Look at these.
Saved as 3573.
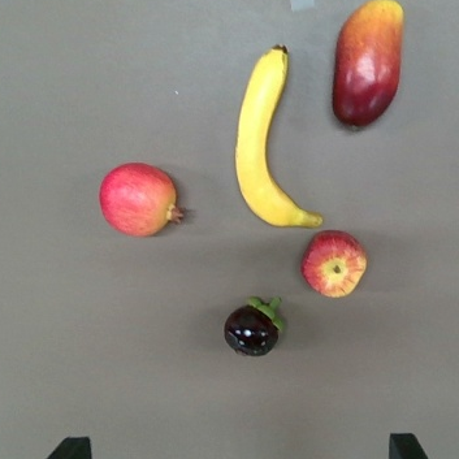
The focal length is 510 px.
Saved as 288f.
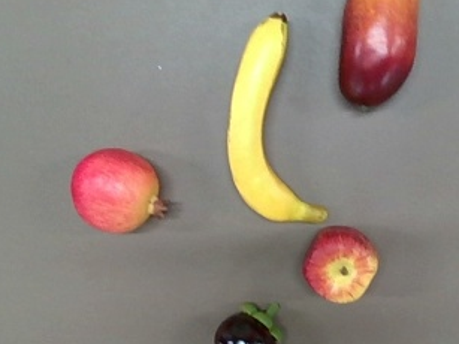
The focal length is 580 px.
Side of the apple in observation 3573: right.
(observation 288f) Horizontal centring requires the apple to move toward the left.
